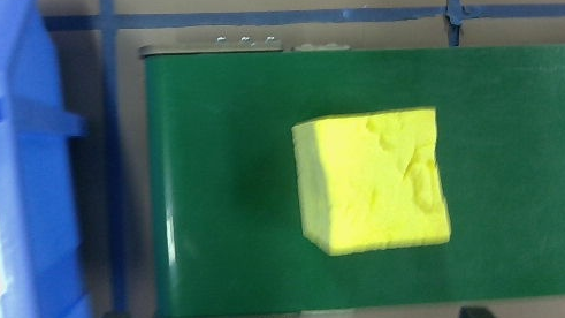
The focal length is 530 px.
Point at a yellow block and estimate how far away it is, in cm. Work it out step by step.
Pixel: (373, 180)
Edges: (298, 190), (439, 174)
Size in the image = √((439 − 298)² + (190 − 174)²) = 142 px
True size ≈ 7.3 cm
Depth = focal length × true size / size in the image = 530 × 7.3 / 142 = 27.2 cm
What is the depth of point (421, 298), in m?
0.297
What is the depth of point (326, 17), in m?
0.367
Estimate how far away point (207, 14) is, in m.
0.362
